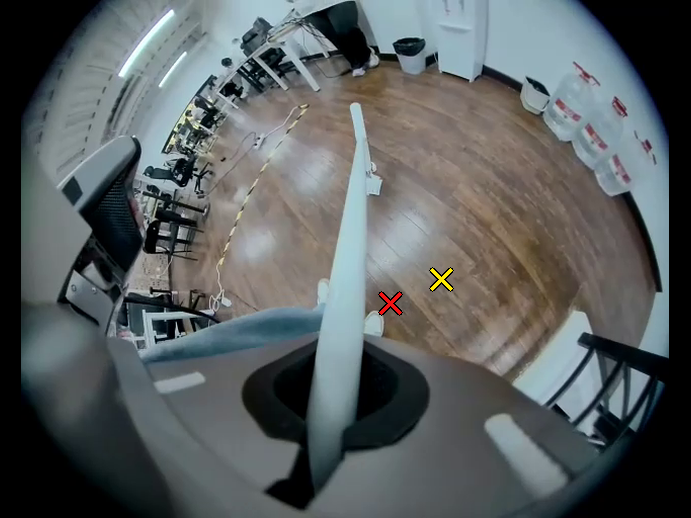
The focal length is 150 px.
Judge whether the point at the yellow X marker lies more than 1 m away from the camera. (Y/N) N
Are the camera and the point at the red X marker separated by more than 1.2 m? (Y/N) N
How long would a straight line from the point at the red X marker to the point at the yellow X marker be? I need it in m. around 0.262 m
